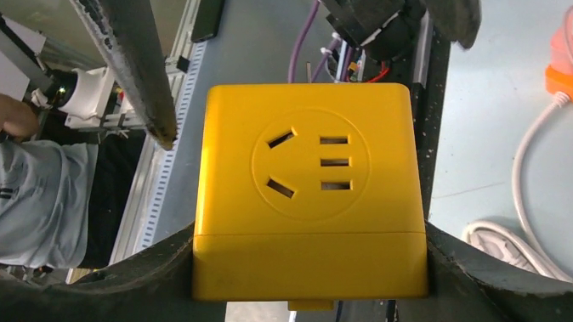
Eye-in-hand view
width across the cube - 2 inches
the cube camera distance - 4 inches
